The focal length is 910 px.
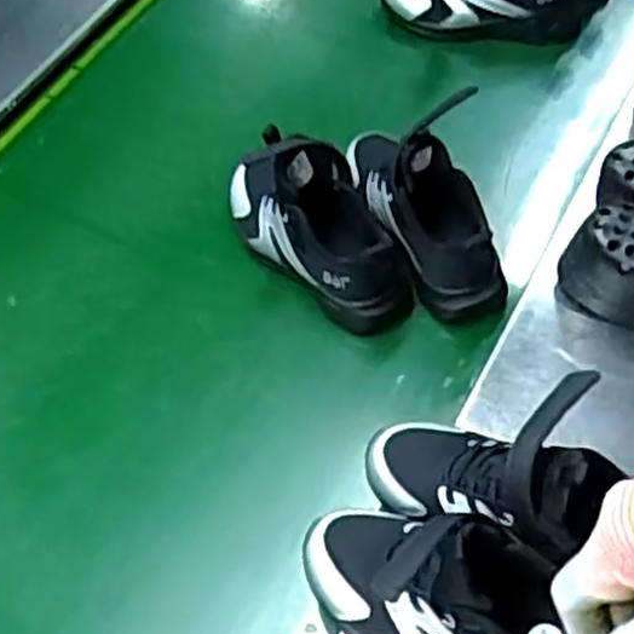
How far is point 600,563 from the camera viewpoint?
1.323 ft

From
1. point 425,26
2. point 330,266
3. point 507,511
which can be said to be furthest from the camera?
point 425,26

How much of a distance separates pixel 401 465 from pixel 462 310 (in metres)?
0.185

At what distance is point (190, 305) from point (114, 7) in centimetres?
50.6

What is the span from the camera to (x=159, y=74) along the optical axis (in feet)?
3.231

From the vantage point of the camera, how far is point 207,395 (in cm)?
75.2

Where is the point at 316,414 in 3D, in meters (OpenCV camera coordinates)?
(0.000, 0.079, 0.735)

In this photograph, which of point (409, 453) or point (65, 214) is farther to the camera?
point (65, 214)

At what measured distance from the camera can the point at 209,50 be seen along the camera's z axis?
3.401 feet

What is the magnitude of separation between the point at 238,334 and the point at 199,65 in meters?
0.381

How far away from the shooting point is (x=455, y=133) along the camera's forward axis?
1.045 m

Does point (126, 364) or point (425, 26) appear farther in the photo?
point (425, 26)

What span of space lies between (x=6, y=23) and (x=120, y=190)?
1.011ft

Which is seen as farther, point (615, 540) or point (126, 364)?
point (126, 364)

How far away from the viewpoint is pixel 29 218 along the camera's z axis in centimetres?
88.1

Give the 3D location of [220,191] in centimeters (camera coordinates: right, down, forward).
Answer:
(-9.1, -11.9, 87.3)

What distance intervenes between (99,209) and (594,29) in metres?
0.561

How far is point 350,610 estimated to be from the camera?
581 mm

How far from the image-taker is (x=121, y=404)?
0.757 meters

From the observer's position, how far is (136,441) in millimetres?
737

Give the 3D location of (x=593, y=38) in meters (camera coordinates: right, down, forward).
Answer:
(0.304, -0.306, 1.002)

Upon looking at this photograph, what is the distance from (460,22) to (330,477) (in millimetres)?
536

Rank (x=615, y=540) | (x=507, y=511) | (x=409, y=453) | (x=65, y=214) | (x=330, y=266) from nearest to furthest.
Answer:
1. (x=615, y=540)
2. (x=507, y=511)
3. (x=409, y=453)
4. (x=330, y=266)
5. (x=65, y=214)
